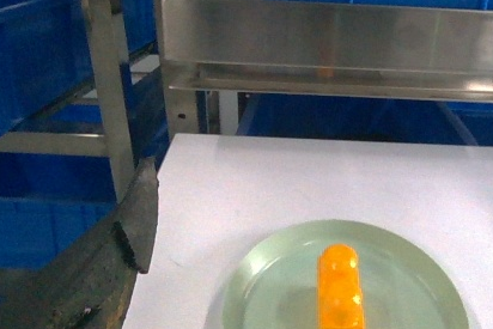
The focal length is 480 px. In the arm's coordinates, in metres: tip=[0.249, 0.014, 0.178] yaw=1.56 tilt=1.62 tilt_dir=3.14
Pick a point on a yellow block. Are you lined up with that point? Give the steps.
Yellow block: at (340, 303)
Spot straight below the gripper: below the image
Gap right in the image ≈ 0.020 m
Gap up in the image ≈ 0.142 m
Image right, in the arm's axes = (cos(yaw), sin(yaw)) = (cos(1.56), sin(1.56)) = (0.011, 1.000)
Image up, in the arm's axes = (-sin(yaw), cos(yaw)) = (-1.000, 0.011)
Move = gap right × image right + gap up × image up = 0.020 × (0.011, 1.000) + 0.142 × (-1.000, 0.011) = (-0.142, 0.022) m
Goal = tip + move = (0.249, 0.014) + (-0.142, 0.022) = (0.107, 0.036) m
Length of the move = √((-0.142)² + 0.022²) = 0.144 m
Lined up (within 0.02 m)? 0.144 ≥ 0.02, so no
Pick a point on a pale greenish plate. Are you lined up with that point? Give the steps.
Pale greenish plate: at (261, 312)
Spot straight below the gripper: below the image
Gap right in the image ≈ -0.036 m
Gap up in the image ≈ 0.172 m
Image right, in the arm's axes = (cos(yaw), sin(yaw)) = (cos(1.56), sin(1.56)) = (0.011, 1.000)
Image up, in the arm's axes = (-sin(yaw), cos(yaw)) = (-1.000, 0.011)
Move = gap right × image right + gap up × image up = -0.036 × (0.011, 1.000) + 0.172 × (-1.000, 0.011) = (-0.172, -0.034) m
Goal = tip + move = (0.249, 0.014) + (-0.172, -0.034) = (0.077, -0.020) m
Length of the move = √((-0.172)² + (-0.034)²) = 0.175 m
Lined up (within 0.02 m)? 0.175 ≥ 0.02, so no
